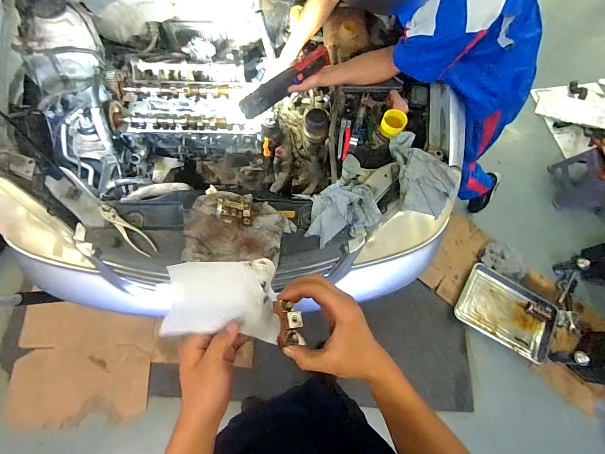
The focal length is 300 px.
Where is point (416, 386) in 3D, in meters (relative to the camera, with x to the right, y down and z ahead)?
(0.600, 0.847, 1.608)

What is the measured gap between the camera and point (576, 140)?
5.888ft

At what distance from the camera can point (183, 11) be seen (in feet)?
3.69

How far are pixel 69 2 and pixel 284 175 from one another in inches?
34.44

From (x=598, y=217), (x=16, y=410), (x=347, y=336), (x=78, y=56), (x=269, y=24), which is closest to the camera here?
(x=347, y=336)

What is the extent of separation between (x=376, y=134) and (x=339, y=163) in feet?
0.46

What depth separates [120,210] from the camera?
0.83 metres

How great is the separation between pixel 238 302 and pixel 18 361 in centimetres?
177.0

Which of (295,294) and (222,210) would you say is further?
(222,210)

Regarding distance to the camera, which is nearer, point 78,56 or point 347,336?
point 347,336

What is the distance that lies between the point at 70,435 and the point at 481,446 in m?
1.92

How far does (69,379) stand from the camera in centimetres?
147.6

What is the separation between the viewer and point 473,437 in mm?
1484

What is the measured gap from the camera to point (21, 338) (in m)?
1.46

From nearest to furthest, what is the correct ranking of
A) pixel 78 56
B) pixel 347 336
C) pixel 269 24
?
pixel 347 336, pixel 78 56, pixel 269 24

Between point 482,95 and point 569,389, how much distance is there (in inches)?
54.23

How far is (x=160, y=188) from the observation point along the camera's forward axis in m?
0.95

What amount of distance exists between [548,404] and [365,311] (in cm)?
89.8

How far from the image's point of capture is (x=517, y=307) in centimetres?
156.2

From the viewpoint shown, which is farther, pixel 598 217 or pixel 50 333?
pixel 598 217

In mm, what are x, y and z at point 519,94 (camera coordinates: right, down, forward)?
(700, -427, 996)

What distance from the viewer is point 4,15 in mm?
881

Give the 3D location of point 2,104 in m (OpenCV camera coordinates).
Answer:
(-0.877, -0.358, 0.873)
